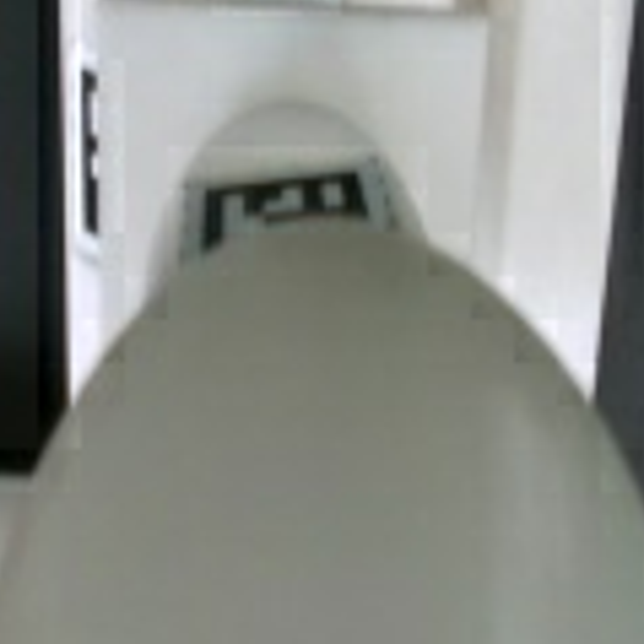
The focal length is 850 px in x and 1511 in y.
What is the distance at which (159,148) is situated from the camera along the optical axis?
0.12m

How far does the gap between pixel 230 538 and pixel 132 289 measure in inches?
2.35

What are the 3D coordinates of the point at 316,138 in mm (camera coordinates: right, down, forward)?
(-1, -15, 120)

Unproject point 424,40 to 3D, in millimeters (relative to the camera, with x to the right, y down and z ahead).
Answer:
(15, -23, 124)

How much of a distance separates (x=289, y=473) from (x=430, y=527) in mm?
12

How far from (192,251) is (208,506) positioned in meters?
0.04

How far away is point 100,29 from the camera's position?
0.385 ft

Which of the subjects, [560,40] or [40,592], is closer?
[40,592]

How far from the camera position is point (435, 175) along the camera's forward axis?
12.9cm

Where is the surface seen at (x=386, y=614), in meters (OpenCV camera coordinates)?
(0.005, 0.013, 0.068)

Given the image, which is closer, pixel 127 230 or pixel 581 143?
pixel 127 230

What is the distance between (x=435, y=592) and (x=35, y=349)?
5.65 inches

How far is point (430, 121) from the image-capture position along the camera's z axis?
0.13 meters

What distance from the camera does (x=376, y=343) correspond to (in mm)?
75

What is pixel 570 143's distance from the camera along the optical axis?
6.40 inches

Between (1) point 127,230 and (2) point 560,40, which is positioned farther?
(2) point 560,40

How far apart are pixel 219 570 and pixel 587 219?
0.12m

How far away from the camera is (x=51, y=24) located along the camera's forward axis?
176 millimetres

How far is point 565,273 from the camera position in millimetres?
168

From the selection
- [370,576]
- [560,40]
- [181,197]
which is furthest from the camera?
[560,40]

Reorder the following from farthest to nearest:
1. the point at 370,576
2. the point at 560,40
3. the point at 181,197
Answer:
the point at 560,40 > the point at 181,197 > the point at 370,576

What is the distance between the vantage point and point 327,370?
0.07m
